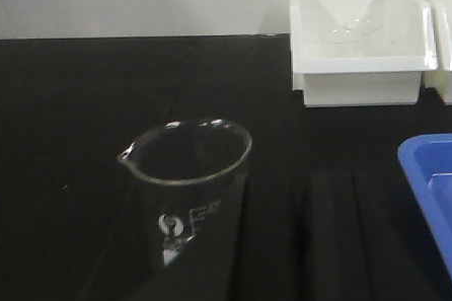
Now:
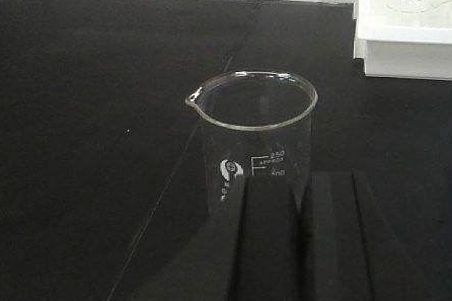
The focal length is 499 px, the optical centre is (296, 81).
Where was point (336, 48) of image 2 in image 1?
[276, 81]
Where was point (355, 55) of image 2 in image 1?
[294, 87]
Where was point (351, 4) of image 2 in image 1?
[288, 34]
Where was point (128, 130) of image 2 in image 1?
[65, 186]
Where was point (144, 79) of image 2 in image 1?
[79, 131]
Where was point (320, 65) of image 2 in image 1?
[260, 100]
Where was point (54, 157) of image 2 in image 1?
out of view
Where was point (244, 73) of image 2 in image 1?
[176, 124]
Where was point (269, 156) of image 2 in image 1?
[207, 207]
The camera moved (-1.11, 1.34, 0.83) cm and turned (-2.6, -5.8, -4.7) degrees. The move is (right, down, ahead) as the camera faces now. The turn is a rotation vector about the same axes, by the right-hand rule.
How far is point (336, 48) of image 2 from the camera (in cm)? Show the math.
Same point in image 1: (276, 81)
Lens distortion: small
Without the rotation = (276, 81) rotated by (2.6, 5.8, 4.7) degrees = (328, 59)
Shift in y = 59 - 48 = 11 px
Pixels from centre = 59 - 81 = -22 px
Depth = (focal length * move down - pixels from centre * move ahead) / shift = (499 * 1.34 - (-22) * 0.83) / 11 = (668.66 - (-18.26)) / 11 = 686.92 / 11 = 62.4 cm
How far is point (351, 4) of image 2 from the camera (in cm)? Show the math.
Same point in image 1: (288, 34)
Lens distortion: small
Without the rotation = (288, 34) rotated by (2.6, 5.8, 4.7) degrees = (344, 12)
Shift in y = 12 - 4 = 8 px, too small to triangulate
Estimated depth ≈ 79.3 cm
